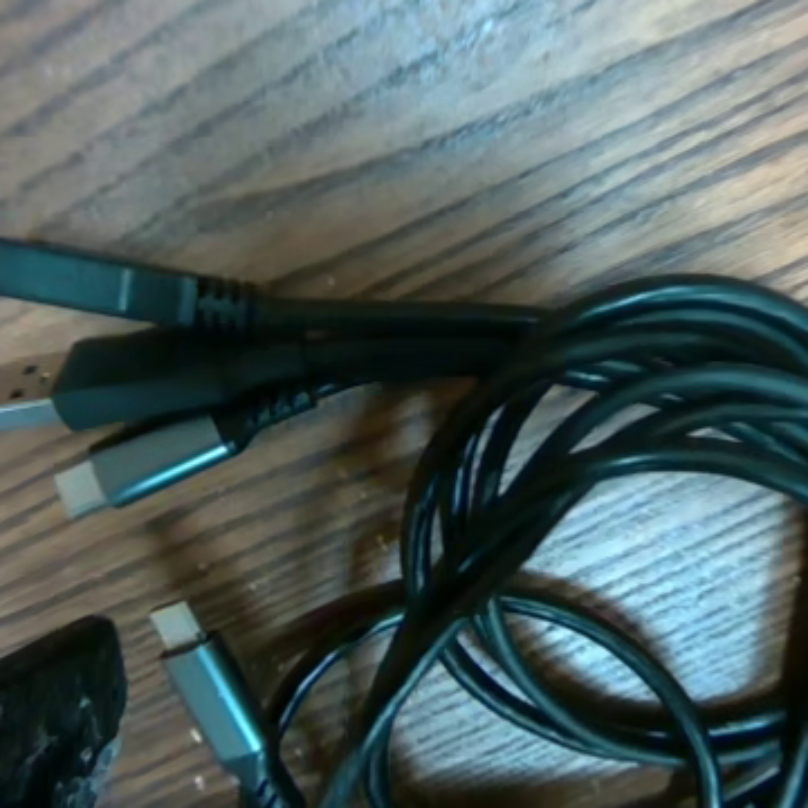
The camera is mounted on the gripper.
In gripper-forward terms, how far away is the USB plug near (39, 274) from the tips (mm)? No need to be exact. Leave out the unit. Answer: 36
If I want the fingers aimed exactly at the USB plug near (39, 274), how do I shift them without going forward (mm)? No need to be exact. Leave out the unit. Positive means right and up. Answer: -68, 42
